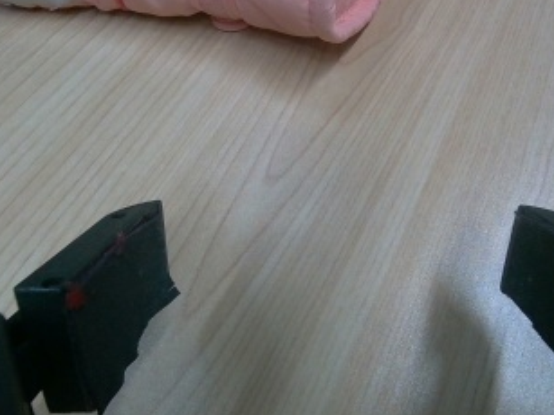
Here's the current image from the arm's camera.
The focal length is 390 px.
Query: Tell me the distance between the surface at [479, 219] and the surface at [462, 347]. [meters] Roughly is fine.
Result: 0.04 m or so.
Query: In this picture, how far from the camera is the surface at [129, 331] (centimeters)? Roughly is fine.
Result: 8 cm.
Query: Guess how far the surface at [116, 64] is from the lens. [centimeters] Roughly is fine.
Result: Approximately 17 cm.
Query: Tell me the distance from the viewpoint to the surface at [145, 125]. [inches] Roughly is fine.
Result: About 6 in from the camera.
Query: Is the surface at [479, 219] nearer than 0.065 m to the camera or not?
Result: No
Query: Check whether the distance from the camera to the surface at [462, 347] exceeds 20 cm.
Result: No
